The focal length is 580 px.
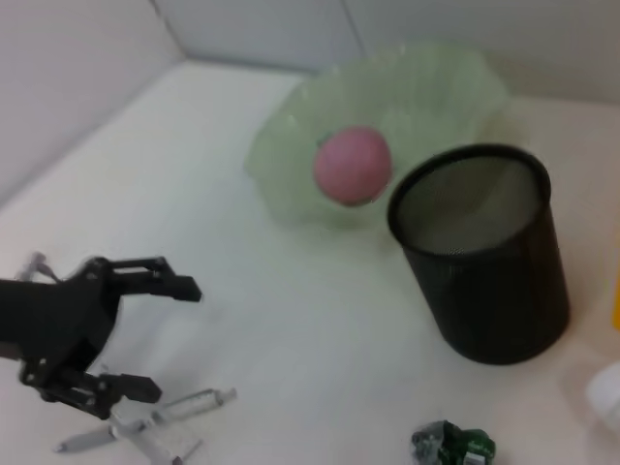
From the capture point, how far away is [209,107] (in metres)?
0.744

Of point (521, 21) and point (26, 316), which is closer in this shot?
point (26, 316)

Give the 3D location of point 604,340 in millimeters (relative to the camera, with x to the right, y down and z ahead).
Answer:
(160, 60, 330)

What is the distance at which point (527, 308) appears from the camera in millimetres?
308

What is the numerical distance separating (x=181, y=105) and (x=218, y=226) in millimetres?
291

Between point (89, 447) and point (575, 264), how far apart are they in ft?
1.177

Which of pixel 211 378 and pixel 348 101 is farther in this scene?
pixel 348 101

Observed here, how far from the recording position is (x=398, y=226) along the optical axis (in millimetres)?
313

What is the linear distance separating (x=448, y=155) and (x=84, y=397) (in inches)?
10.28

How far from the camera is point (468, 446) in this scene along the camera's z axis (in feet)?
0.974

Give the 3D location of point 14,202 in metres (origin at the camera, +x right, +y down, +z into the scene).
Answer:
(-0.397, -0.040, 0.776)

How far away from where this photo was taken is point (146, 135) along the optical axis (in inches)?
29.90

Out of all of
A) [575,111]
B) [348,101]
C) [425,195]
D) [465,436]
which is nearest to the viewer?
[465,436]

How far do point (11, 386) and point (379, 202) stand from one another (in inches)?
14.13

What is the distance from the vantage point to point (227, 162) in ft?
2.072

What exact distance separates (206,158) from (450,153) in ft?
1.259

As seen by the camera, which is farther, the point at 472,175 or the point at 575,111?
the point at 575,111

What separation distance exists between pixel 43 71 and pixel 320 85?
42.2 cm

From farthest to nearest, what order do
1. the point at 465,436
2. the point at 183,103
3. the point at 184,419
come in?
the point at 183,103, the point at 184,419, the point at 465,436

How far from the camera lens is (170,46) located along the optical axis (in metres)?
0.874

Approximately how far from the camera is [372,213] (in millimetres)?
450

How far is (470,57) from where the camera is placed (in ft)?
1.574

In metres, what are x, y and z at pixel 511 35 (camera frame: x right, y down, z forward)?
(0.154, -0.157, 0.468)
